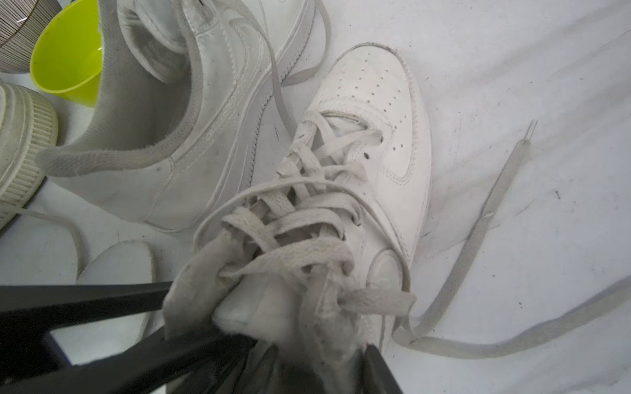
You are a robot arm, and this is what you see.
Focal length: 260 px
Camera distance of the spot at x=561, y=167? Use cm. No need to be exact.

18

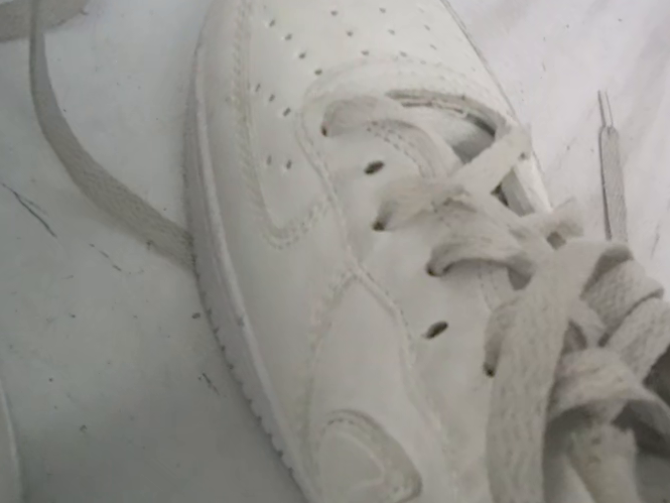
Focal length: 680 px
Camera distance of the spot at x=611, y=411? Use cm. No need to be exact.

8

